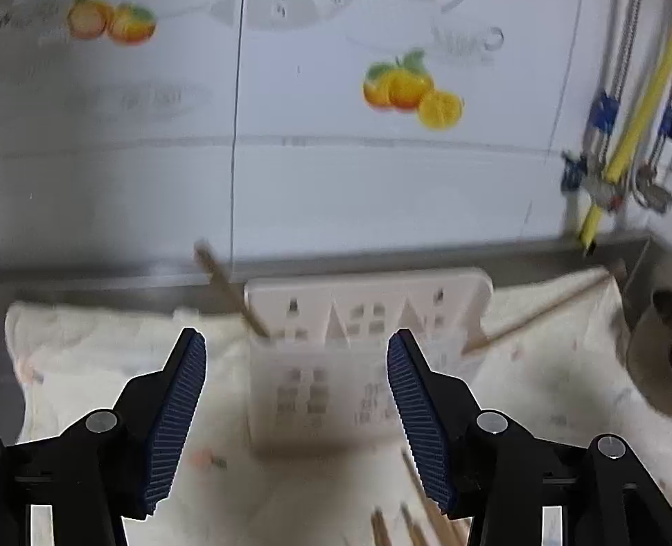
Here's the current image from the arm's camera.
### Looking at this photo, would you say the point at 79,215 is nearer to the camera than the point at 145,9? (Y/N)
N

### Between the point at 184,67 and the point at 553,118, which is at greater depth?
the point at 553,118

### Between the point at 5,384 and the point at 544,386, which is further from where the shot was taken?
the point at 544,386

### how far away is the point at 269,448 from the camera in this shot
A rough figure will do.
~0.33 m

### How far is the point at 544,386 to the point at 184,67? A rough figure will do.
~0.48 m

